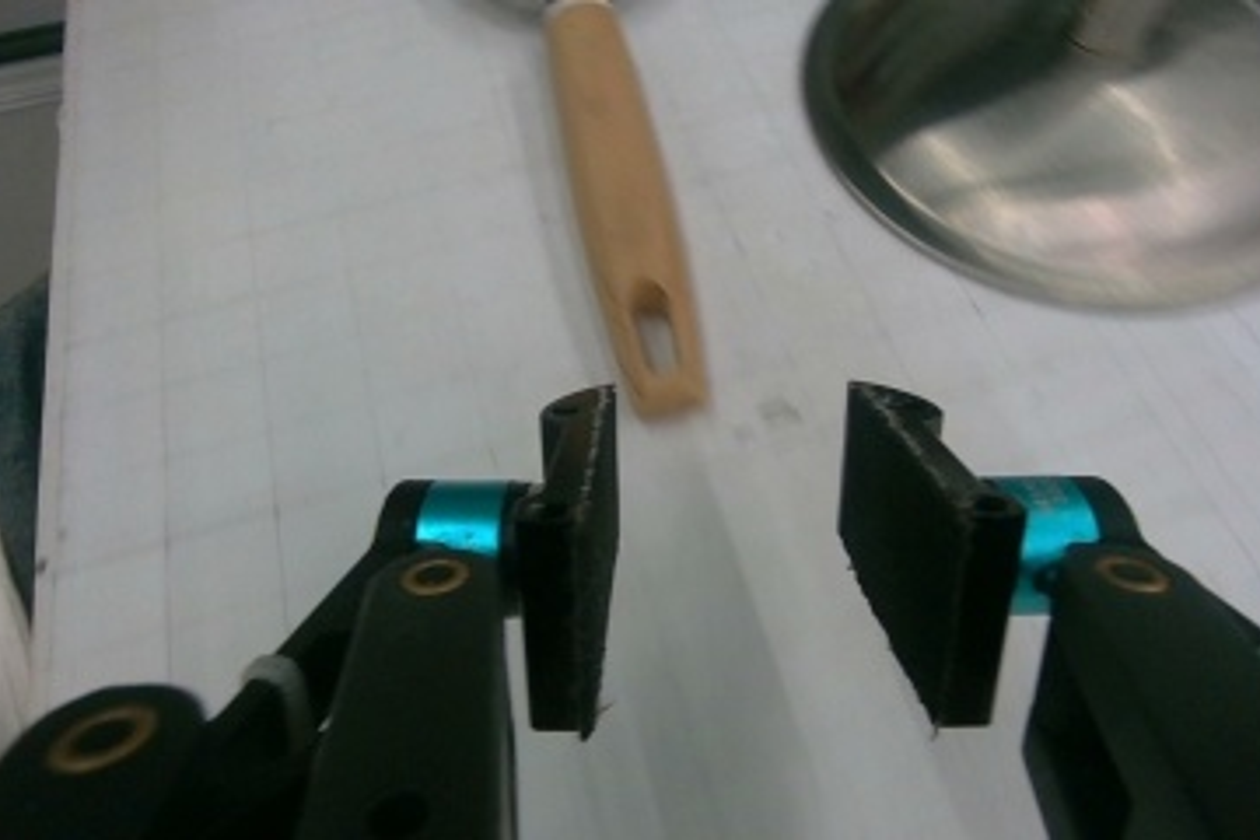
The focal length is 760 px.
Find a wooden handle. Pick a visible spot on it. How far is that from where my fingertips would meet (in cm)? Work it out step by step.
Where the fingertips would meet: at (713, 463), depth ≈ 11.2 cm
Wooden handle: at (614, 166), depth ≈ 18.2 cm
Forward = object depth - fingertip depth = 18.2 - 11.2 = 7.0 cm
Right of the fingertips ≈ -1.8 cm
Down from the fingertips ≈ -6.7 cm
Distance = √(forward² + right² + down²) = √(7.0² + (-1.8)² + (-6.7)²) = 9.9 cm
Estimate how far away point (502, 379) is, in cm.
17.7
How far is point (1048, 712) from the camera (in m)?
0.07
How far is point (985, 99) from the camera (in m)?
0.20
